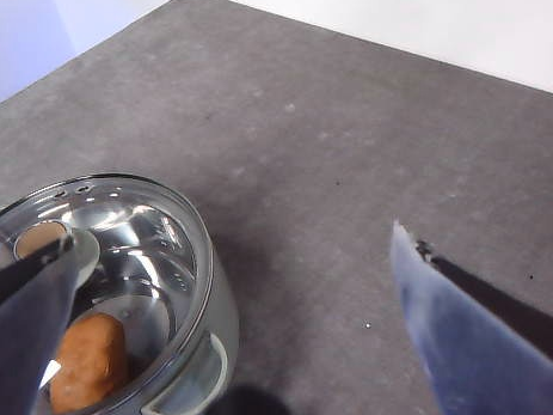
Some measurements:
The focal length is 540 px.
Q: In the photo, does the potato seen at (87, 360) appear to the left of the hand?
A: yes
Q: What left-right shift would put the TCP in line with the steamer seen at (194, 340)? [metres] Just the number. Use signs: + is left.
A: +0.031
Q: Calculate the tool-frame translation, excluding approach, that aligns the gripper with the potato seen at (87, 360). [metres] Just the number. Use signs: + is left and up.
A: +0.116, -0.237
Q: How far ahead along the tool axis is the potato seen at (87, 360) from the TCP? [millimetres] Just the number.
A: 218
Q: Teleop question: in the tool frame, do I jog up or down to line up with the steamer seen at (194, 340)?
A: down
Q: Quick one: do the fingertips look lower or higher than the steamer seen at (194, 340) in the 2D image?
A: higher
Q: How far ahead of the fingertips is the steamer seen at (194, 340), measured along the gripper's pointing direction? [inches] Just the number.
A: 7.9
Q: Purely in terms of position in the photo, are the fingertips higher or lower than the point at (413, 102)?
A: lower
